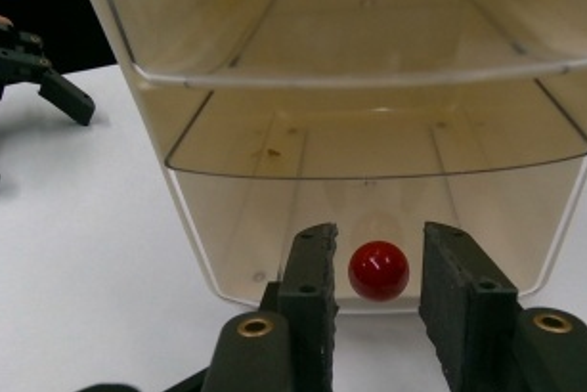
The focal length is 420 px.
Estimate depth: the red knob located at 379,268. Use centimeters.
About 9.8 centimeters
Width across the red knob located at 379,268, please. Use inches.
About 0.6 inches
